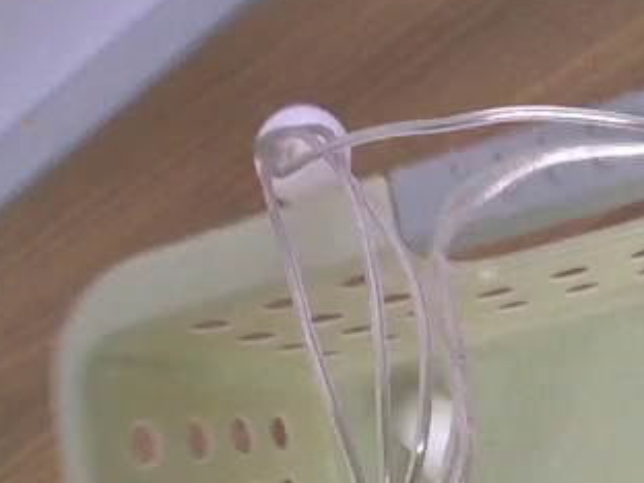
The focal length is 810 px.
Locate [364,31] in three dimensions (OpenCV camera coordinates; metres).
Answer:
(0.012, -0.055, 0.223)

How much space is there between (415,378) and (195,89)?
0.110 m

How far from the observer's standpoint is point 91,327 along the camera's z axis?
13.6 cm

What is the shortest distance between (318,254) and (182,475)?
0.057 meters

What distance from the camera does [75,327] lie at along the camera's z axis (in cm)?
13.7

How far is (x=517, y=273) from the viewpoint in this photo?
144 millimetres

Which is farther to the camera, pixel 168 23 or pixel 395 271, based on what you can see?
pixel 168 23

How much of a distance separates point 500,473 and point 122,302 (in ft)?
0.325

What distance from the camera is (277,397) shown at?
185 millimetres

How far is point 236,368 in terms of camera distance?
0.164 meters

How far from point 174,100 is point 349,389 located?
0.103 m

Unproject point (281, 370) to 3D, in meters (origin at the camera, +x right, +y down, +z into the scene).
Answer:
(-0.009, 0.029, 0.181)

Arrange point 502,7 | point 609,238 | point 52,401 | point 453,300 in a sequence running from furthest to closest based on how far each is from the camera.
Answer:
point 52,401 → point 502,7 → point 453,300 → point 609,238

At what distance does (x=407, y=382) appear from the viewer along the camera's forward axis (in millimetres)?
192

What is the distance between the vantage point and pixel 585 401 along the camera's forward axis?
0.582ft

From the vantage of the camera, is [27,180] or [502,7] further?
[27,180]

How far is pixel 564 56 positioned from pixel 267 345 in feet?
0.337

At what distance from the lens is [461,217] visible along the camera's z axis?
0.364 ft

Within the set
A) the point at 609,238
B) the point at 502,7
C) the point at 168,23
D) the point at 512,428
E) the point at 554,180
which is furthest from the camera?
the point at 168,23

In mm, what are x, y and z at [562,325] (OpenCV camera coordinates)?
(56, 19, 183)

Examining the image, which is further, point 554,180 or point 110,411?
point 110,411

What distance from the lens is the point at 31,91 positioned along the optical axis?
28.8 centimetres

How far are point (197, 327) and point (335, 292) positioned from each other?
2.6 centimetres
